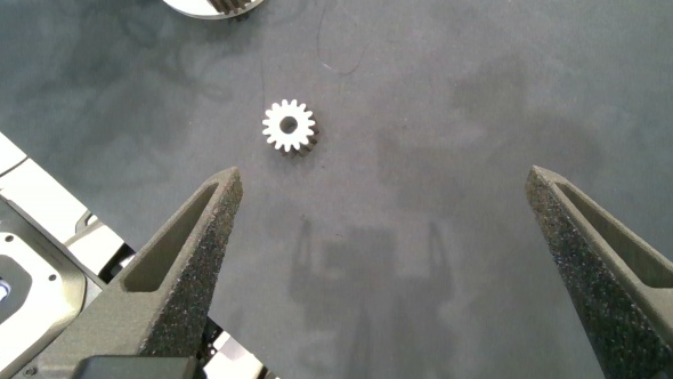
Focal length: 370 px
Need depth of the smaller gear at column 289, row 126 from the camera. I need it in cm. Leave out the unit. 30.7
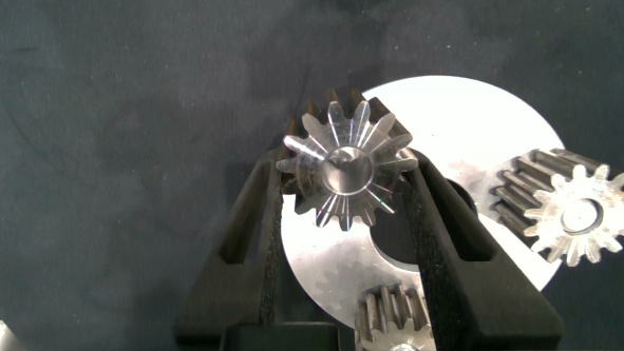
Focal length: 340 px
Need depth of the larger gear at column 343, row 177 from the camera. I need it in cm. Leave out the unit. 10.4
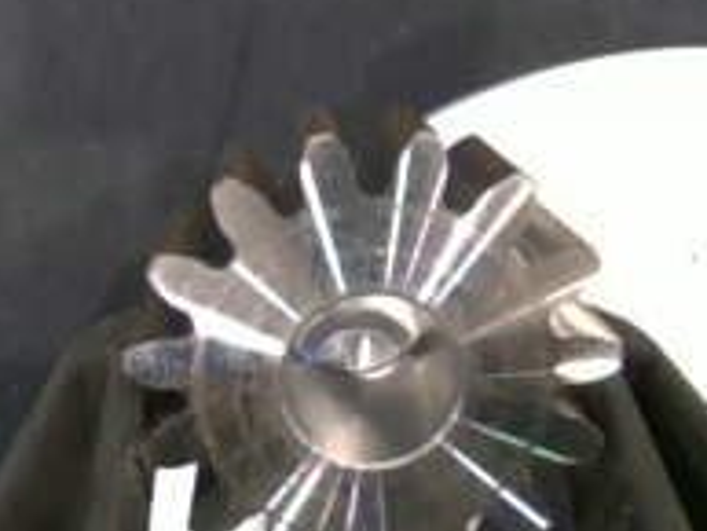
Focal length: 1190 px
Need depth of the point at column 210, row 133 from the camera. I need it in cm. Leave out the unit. 15.6
